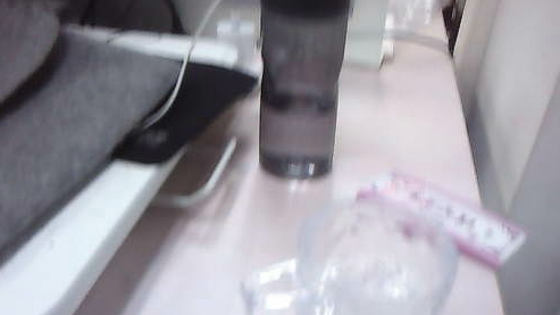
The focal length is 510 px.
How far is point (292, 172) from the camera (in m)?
0.471
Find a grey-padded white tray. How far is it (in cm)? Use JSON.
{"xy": [16, 154], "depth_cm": 35.3}
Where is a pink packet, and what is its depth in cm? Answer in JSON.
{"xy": [452, 217], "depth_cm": 42.8}
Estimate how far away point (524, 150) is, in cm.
46.7
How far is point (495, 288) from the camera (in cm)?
37.3
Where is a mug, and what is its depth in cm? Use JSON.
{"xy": [373, 314], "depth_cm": 23.2}
